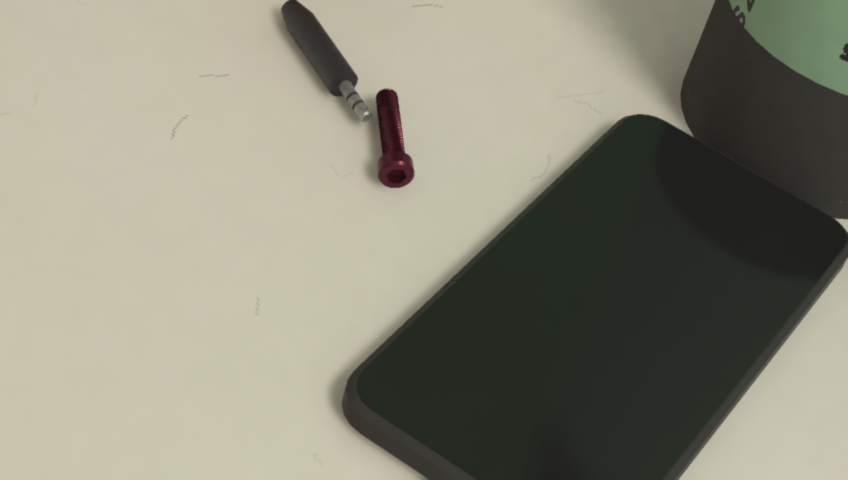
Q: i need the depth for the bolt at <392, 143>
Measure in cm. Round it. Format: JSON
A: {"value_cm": 48}
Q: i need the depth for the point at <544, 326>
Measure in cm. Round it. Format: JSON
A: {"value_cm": 44}
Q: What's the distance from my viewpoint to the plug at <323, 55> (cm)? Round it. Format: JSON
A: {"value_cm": 50}
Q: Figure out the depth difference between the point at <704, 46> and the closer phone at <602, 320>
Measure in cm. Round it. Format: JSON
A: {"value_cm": 7}
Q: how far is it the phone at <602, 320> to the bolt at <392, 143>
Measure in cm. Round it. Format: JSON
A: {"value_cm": 7}
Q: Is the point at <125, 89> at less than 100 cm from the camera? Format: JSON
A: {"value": true}
